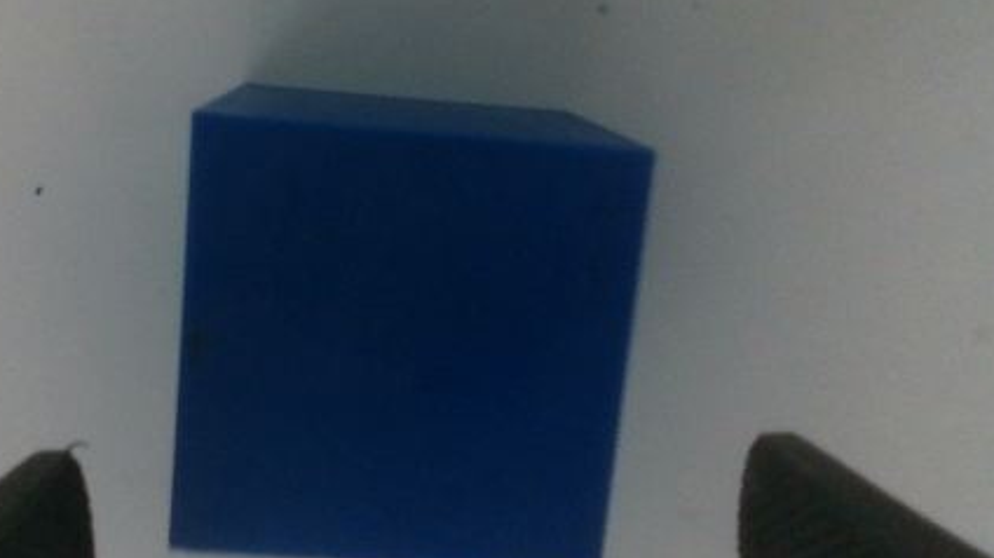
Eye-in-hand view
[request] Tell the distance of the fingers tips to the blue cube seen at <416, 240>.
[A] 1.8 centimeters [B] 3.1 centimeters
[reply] B
